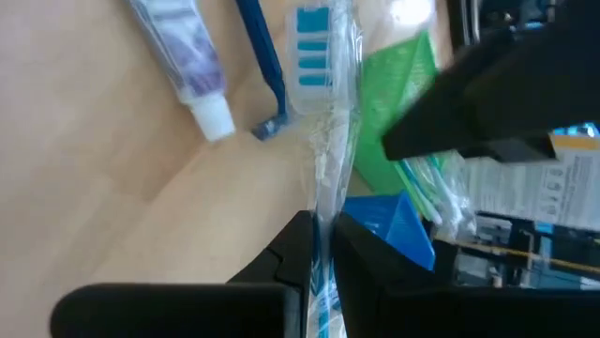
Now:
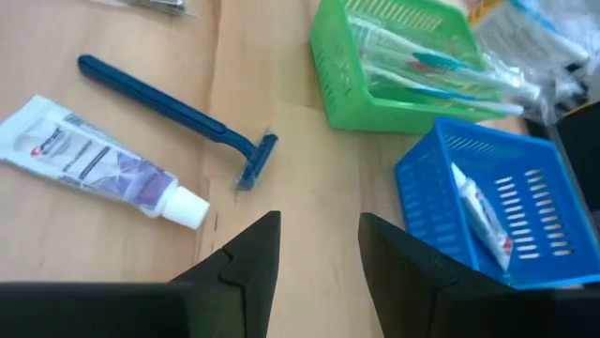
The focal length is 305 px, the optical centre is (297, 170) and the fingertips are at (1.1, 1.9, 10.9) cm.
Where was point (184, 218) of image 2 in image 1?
[207, 125]
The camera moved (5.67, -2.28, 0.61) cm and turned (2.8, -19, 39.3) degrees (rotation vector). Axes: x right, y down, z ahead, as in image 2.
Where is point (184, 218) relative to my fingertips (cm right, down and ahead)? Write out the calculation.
Same point in image 1: (207, 125)
Lens distortion: small
With the camera's turn undone = (207, 125) rotated by (-2.8, 19, -39.3) degrees = (301, 172)
Shift in x = 301 - 184 = 117 px
Pixels from centre = 301 - 297 = 4 px
Depth = (focal length * move right - pixels from centre * move ahead) / shift = (305 * 5.67 - 4 * 0.61) / 117 = (1729.35 - 2.44) / 117 = 1726.91 / 117 = 14.8 cm
Right of the camera = (x - centre x) * depth / focal length = (184 - 297) * 14.8 / 305 = -5.5 cm
Down from the camera = (y - centre y) * depth / focal length = (218 - 170) * 14.8 / 305 = 2.3 cm
Offset = (right, down, depth) - fingertips = (-5.5, 2.3, 14.8) - (1.1, 1.9, 10.9) = (-6.6, 0.4, 3.9) cm
Between the fingers? no
